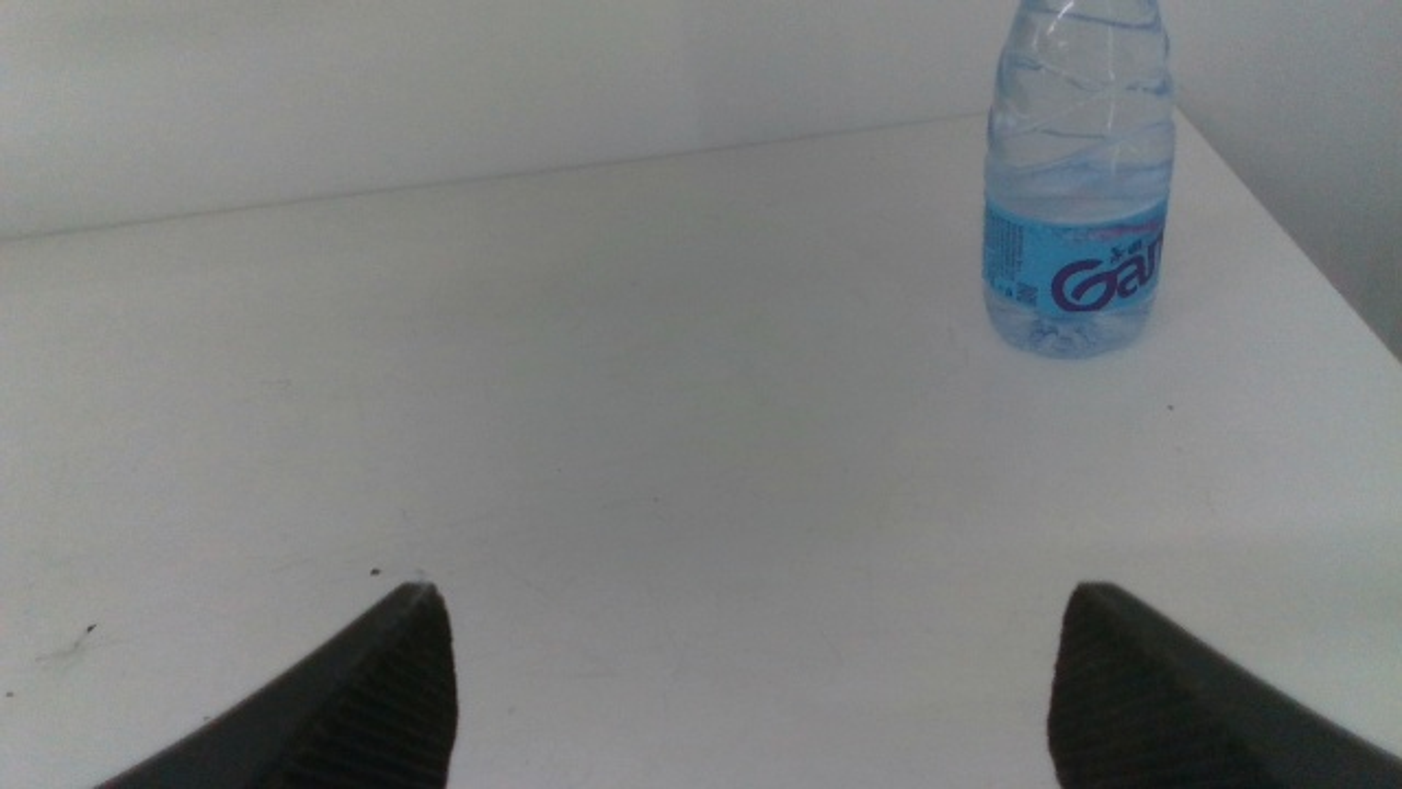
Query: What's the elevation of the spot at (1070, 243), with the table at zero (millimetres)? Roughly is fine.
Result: approximately 59 mm
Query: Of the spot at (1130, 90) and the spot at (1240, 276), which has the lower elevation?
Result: the spot at (1240, 276)
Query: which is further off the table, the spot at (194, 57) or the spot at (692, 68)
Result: the spot at (194, 57)
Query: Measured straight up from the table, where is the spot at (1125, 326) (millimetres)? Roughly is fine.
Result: approximately 18 mm
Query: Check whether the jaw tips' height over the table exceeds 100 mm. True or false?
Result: true
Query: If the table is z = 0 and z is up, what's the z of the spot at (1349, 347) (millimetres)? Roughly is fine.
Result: approximately 0 mm
